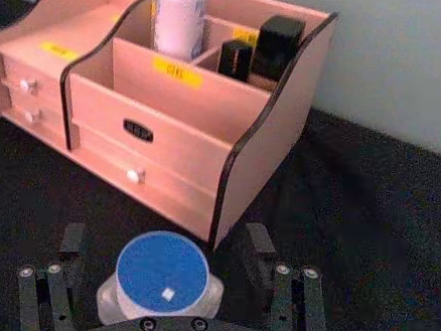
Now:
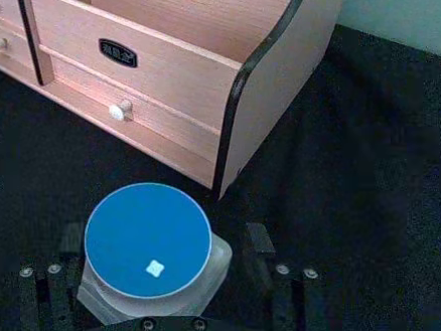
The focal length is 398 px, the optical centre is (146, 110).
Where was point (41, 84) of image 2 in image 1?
[69, 149]
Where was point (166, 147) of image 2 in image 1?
[172, 206]
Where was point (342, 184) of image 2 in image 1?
[312, 241]
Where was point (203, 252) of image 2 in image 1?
[203, 281]
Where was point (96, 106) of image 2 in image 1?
[115, 170]
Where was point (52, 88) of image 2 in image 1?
[79, 153]
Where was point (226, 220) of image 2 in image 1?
[218, 267]
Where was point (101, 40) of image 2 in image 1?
[125, 120]
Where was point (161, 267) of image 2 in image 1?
[172, 293]
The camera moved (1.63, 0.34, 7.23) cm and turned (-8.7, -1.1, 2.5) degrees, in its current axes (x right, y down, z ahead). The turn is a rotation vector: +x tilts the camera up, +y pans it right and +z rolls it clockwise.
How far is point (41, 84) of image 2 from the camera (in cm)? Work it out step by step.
Match in image 1: (69, 149)
Lens distortion: small
With the camera's turn undone = (69, 149) rotated by (8.7, 1.1, -2.5) degrees = (78, 92)
Shift in x = 78 − 41 = 37 px
Pixels from centre = 78 − 146 = -68 px
Depth = (focal length × move right − pixels from centre × move ahead) ÷ shift = (398 × 1.63 − (-68) × 7.23) ÷ 37 = (648.74 − (-491.64)) ÷ 37 = 1140.38 ÷ 37 = 30.8 cm
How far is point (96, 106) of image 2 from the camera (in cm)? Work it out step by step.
Match in image 1: (115, 170)
Lens distortion: small
With the camera's turn undone = (115, 170) rotated by (8.7, 1.1, -2.5) degrees = (124, 110)
Shift in x = 124 − 96 = 28 px
Pixels from centre = 124 − 146 = -22 px
Depth = (focal length × move right − pixels from centre × move ahead) ÷ shift = (398 × 1.63 − (-22) × 7.23) ÷ 28 = (648.74 − (-159.06)) ÷ 28 = 807.8 ÷ 28 = 28.8 cm
